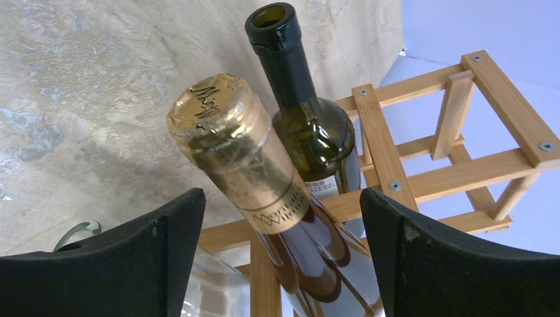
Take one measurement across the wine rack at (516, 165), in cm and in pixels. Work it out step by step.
Physical size ≈ 16.3 cm
Edge pixels: (433, 71), (480, 231)
Apparent size = √((480 − 433)² + (231 − 71)²) = 167 px
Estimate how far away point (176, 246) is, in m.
0.111
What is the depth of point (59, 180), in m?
0.181
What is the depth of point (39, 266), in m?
0.049
